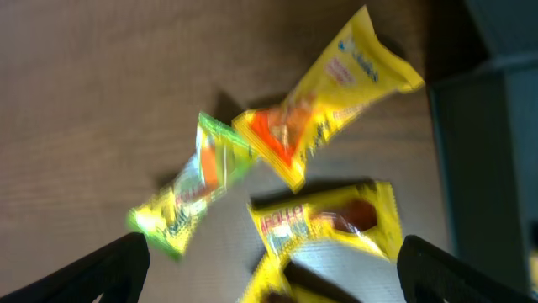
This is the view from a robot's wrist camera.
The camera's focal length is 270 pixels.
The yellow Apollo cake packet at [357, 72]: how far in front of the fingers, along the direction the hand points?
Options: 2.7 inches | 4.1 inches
4.1 inches
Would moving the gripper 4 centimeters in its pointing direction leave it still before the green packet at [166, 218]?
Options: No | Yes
Yes
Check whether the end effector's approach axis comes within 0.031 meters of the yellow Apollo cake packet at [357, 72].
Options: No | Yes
No
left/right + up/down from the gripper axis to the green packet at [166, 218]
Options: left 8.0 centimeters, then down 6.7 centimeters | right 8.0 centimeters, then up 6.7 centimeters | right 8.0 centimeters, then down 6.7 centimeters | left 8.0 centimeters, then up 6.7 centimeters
left 8.0 centimeters, then down 6.7 centimeters
